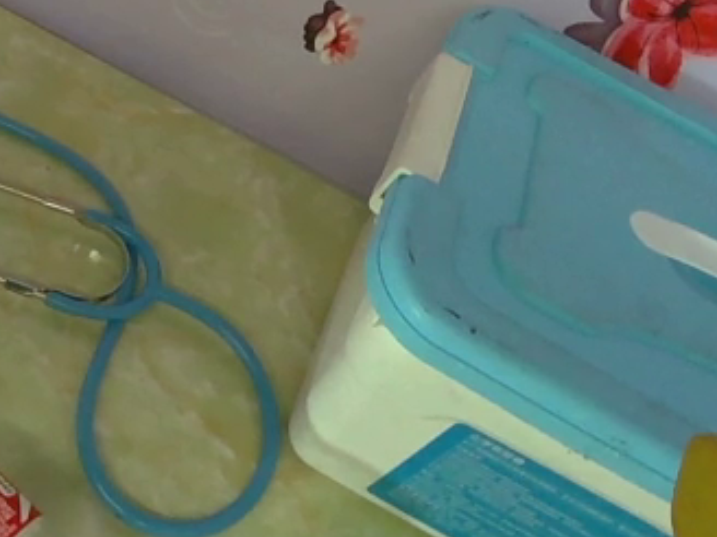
Prompt: Please state whether the blue stethoscope at (147,269) is down or up from the light-blue lid at (621,350) in the image frame.
Response: up

Prompt: Is the gripper to the left or right of the light-blue lid at (621,350) in the image?
Response: left

Prompt: Which sideways direction should the gripper take to stay clear of the blue stethoscope at (147,269)?
Response: right

Prompt: From the camera's point of view, does the blue stethoscope at (147,269) need to move closer or farther to get to the light-blue lid at (621,350)?
Response: closer

